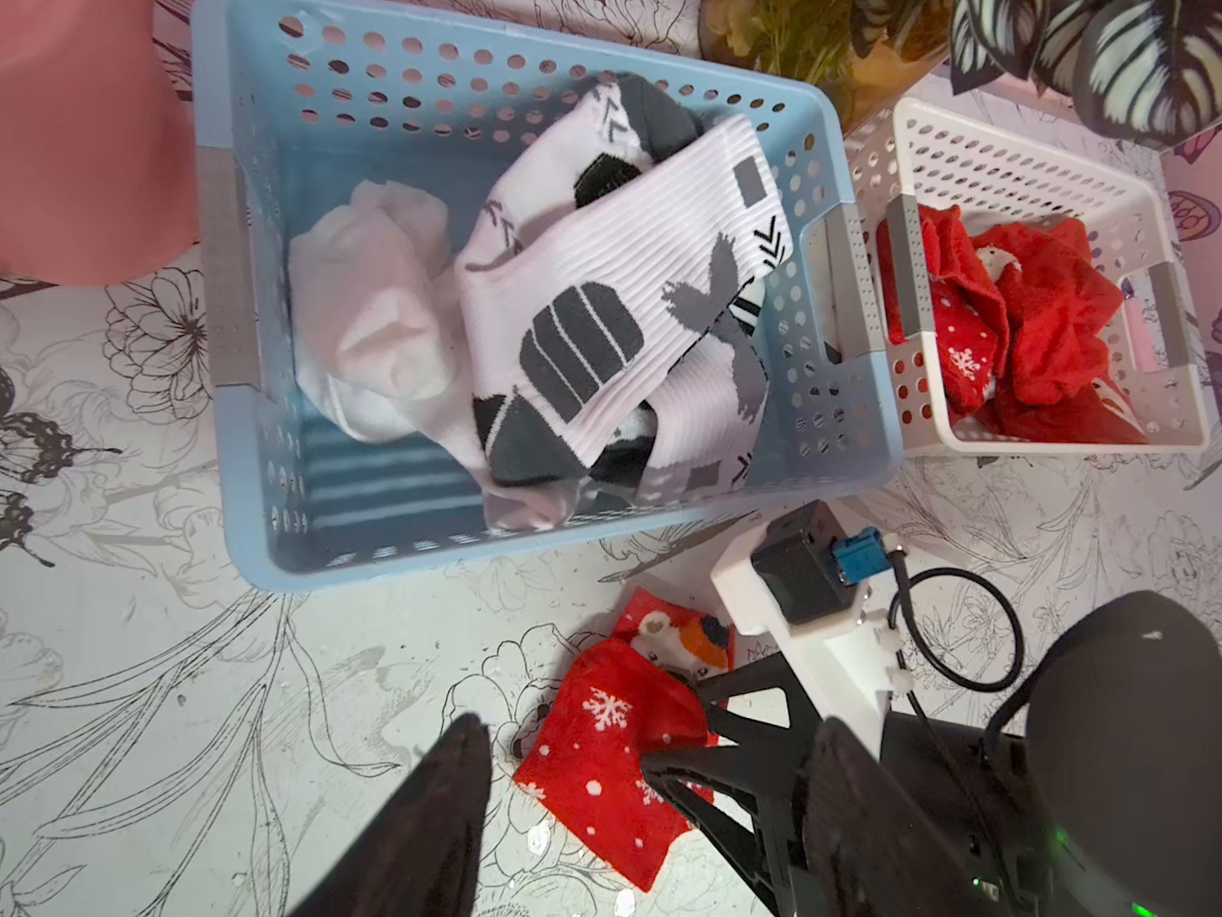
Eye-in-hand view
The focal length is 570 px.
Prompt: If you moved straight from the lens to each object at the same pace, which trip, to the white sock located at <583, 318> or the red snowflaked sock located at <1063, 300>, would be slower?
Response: The red snowflaked sock.

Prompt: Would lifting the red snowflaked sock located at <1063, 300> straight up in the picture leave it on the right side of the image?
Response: Yes.

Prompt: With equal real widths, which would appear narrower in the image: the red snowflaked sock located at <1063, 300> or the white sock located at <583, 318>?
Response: The red snowflaked sock.

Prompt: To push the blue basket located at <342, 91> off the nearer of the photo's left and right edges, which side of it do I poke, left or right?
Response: Right.

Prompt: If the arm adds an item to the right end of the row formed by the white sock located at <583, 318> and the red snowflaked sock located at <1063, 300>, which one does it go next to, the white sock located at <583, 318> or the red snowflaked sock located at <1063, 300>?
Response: The red snowflaked sock.

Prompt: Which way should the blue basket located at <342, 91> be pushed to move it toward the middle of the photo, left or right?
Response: Right.

